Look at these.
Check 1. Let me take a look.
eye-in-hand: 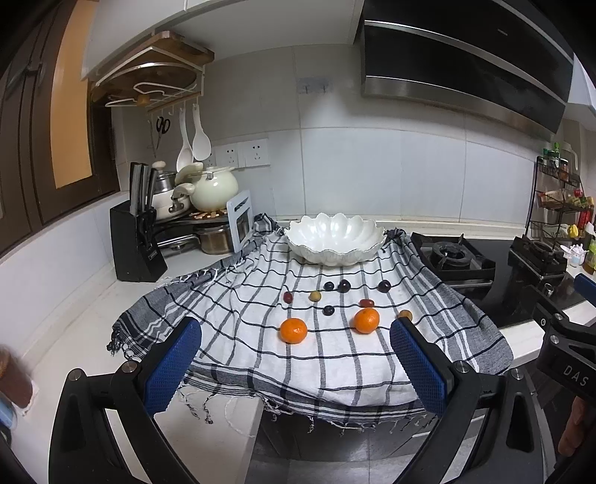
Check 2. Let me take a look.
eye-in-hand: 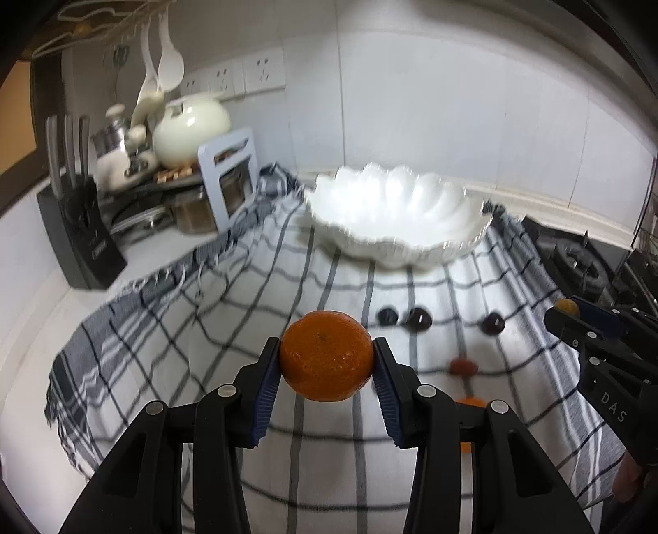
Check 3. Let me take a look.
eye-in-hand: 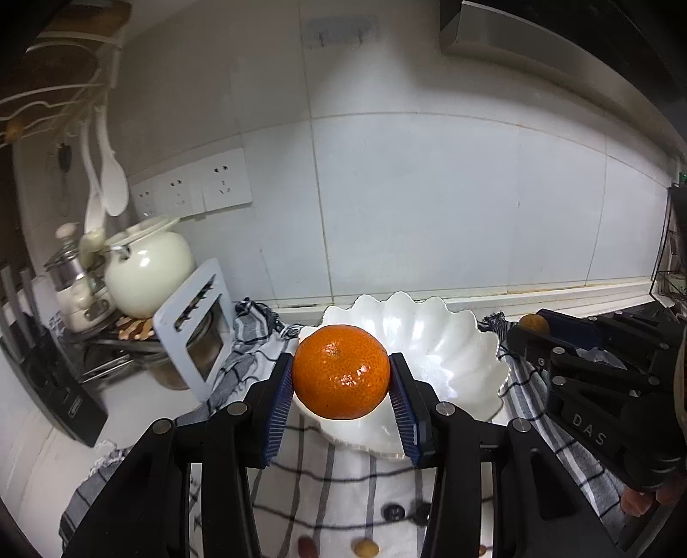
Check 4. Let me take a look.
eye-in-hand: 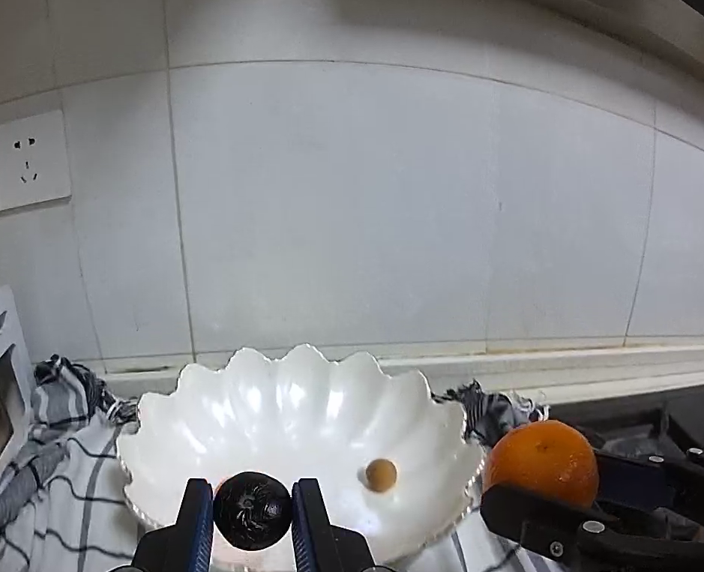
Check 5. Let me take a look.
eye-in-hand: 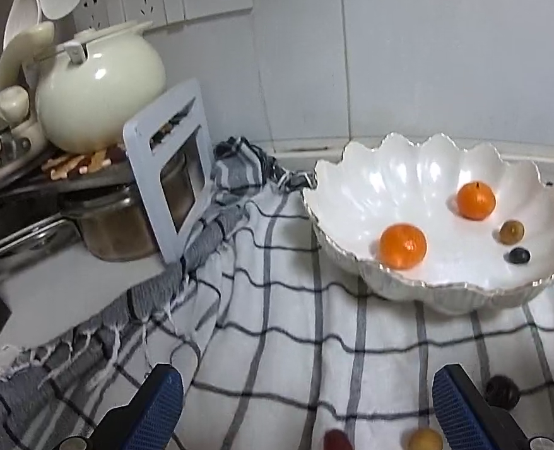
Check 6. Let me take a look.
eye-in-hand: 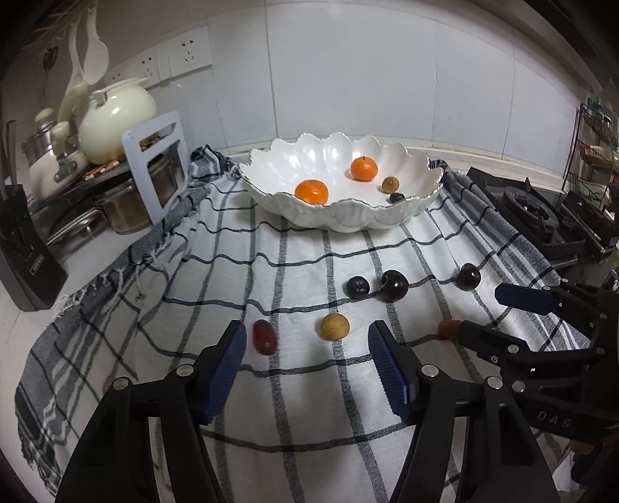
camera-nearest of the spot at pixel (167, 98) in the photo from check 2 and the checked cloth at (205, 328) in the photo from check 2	the checked cloth at (205, 328) in the photo from check 2
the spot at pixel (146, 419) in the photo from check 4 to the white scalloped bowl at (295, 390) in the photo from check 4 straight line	15.8 cm
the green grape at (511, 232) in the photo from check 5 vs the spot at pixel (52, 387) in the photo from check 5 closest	the spot at pixel (52, 387) in the photo from check 5
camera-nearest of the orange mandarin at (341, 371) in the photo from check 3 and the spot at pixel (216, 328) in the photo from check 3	the orange mandarin at (341, 371) in the photo from check 3
